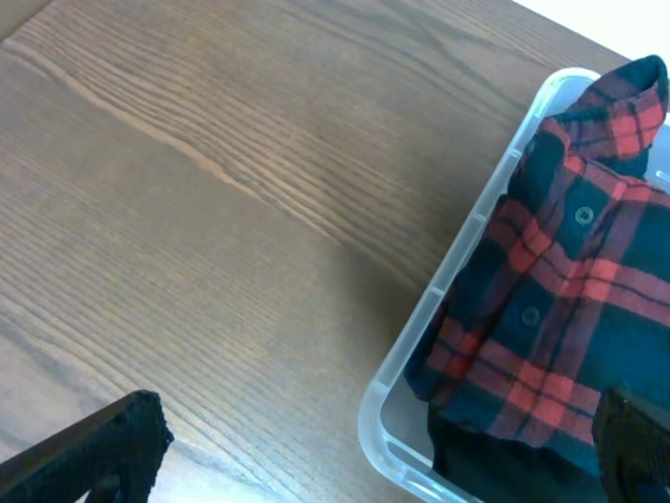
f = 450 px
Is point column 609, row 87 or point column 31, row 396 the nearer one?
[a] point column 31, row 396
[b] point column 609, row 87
[b]
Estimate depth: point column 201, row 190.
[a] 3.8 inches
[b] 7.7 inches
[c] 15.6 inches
[c]
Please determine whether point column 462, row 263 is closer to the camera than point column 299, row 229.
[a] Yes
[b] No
[a]
